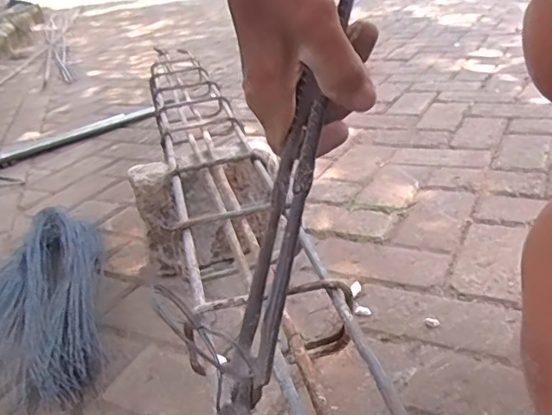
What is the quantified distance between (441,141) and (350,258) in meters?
0.50

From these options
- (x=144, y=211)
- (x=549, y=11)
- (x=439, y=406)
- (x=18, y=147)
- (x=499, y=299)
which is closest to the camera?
(x=549, y=11)

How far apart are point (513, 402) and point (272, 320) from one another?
1.141ft

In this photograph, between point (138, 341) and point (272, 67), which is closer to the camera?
point (272, 67)

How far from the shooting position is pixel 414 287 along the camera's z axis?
701 millimetres

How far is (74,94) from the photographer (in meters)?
1.84

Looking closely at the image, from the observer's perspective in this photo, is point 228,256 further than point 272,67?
Yes

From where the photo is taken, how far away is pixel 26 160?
4.150 feet

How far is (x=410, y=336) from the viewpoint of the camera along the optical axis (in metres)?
0.62

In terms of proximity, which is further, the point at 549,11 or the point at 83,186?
the point at 83,186

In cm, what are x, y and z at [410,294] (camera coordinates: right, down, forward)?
(17.5, 11.2, 68.7)

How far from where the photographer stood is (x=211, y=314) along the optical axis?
0.43 m

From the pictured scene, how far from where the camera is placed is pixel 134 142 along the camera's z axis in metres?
1.35

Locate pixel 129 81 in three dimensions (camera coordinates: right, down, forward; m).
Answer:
(-0.532, -0.455, 1.971)

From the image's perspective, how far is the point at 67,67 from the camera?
2.36 metres

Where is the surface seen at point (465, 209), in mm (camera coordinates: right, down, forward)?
(310, 3, 871)

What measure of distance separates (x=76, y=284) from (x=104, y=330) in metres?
0.08

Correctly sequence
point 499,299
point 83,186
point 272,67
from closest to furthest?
1. point 272,67
2. point 499,299
3. point 83,186

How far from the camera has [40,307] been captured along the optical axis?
0.71 metres

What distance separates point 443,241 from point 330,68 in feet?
1.83

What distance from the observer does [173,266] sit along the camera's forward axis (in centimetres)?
77.0

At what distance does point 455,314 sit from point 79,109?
1378mm

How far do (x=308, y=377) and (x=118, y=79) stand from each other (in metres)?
1.88
